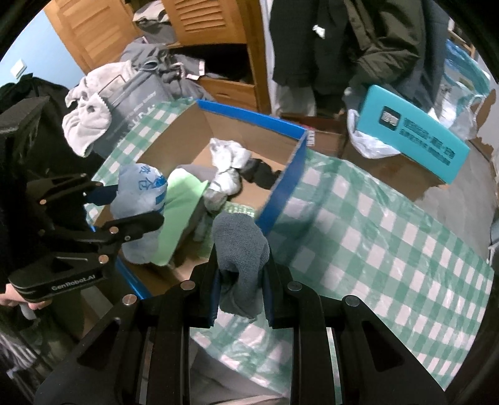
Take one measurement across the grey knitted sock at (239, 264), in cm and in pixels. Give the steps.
Physical span ≈ 2.5 cm
Opposite edges: (218, 267), (266, 262)
Span in the image = √((266 − 218)² + (267 − 262)²) = 48 px
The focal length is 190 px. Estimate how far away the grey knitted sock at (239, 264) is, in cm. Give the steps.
Depth = focal length × physical span ÷ span in the image = 190 × 2.5 ÷ 48 = 9.9 cm
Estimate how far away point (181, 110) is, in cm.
48.9
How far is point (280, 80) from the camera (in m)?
0.48
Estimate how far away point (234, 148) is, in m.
0.33
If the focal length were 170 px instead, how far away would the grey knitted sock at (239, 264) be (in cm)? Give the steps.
Depth = focal length × physical span ÷ span in the image = 170 × 2.5 ÷ 48 = 8.9 cm
